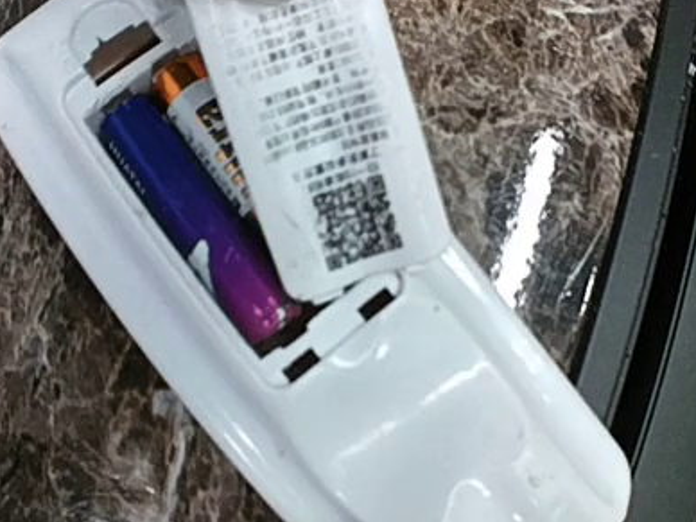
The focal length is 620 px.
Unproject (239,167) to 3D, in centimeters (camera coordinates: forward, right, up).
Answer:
(8.7, -1.6, 1.3)

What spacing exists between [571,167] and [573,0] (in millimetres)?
40

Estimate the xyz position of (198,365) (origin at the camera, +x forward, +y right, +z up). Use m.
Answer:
(0.084, -0.021, -0.014)

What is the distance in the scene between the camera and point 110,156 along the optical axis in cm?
8.7

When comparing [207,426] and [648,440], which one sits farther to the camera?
[648,440]

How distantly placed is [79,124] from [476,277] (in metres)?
0.064

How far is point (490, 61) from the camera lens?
11.6 cm

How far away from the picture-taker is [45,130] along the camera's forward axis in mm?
86

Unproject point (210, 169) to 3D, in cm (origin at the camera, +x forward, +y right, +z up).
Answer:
(8.8, -2.0, 1.3)

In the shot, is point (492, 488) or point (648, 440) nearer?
point (492, 488)

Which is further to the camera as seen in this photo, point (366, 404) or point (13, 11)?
point (13, 11)

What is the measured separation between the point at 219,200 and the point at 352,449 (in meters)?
0.040

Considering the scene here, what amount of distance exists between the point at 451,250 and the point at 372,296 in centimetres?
1.4

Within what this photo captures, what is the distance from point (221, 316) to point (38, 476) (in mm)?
51

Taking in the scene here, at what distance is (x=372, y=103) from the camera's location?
7.8 cm

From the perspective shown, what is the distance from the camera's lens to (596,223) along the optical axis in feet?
0.370

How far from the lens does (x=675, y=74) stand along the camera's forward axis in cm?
12.0

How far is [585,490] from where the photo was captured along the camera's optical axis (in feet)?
0.281

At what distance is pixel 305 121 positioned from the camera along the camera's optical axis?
3.07 inches

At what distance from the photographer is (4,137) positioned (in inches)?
3.49
